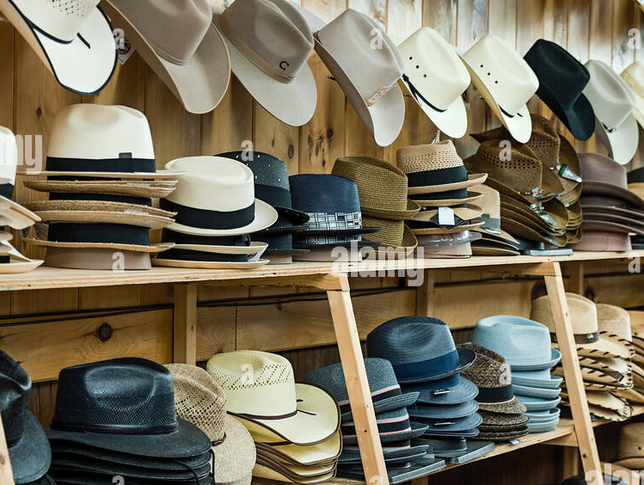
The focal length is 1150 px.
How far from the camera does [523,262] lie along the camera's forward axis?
10.8 feet

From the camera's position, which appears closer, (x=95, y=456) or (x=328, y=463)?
(x=95, y=456)

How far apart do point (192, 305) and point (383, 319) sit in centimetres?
84

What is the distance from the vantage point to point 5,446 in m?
1.85

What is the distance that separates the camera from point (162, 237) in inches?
99.2

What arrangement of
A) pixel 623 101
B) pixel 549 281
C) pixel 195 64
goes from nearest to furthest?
pixel 195 64 < pixel 549 281 < pixel 623 101

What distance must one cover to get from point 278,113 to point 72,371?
89cm

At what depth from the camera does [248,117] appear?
293 centimetres

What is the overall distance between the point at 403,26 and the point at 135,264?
1495 mm

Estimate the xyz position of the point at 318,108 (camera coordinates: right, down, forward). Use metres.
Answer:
(-0.01, -0.36, 3.15)

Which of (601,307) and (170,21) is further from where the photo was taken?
(601,307)

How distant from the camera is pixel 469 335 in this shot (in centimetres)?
382

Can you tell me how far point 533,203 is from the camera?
3.50 m

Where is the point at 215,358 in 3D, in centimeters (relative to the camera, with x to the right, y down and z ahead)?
(-25, 27, 267)

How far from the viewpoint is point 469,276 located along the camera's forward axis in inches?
150

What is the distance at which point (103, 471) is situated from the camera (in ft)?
6.93

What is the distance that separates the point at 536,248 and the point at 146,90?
145 cm

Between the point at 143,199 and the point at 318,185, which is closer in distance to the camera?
the point at 143,199

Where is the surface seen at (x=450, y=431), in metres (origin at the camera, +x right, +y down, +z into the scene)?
(0.34, 0.49, 2.97)

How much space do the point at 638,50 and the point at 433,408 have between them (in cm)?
230

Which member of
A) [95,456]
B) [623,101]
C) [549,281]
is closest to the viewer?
[95,456]

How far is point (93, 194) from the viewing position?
2.24m

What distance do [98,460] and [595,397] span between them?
2068 millimetres
